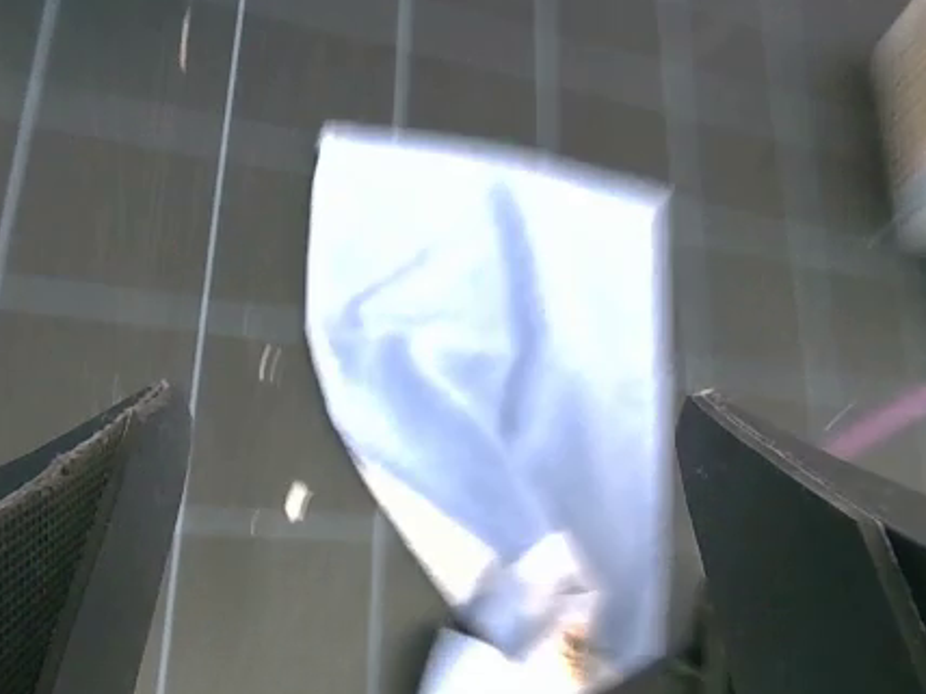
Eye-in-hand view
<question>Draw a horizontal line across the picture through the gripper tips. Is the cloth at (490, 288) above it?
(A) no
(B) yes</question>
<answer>B</answer>
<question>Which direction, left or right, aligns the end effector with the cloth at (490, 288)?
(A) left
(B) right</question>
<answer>B</answer>
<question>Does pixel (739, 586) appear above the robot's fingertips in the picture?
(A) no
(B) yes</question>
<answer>A</answer>
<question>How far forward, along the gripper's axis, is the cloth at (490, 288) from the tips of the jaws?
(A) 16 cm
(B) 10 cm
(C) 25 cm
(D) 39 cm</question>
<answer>C</answer>
